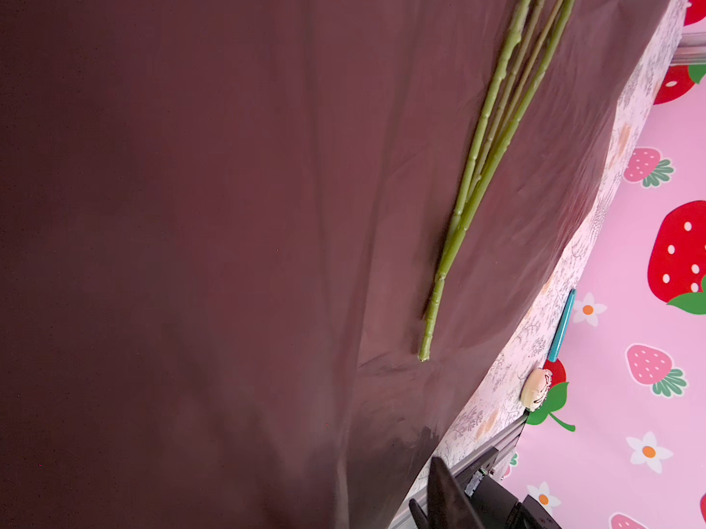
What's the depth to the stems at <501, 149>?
196 mm.
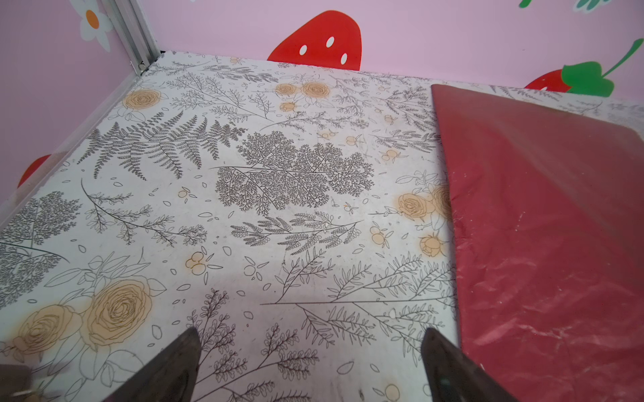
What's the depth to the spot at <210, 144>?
238 mm.
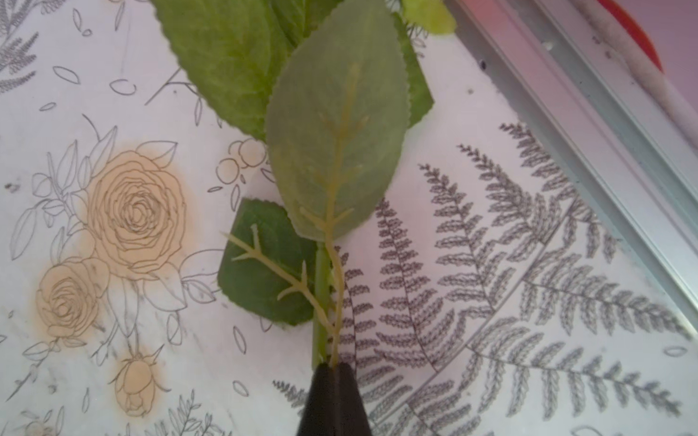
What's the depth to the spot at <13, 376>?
120 mm.
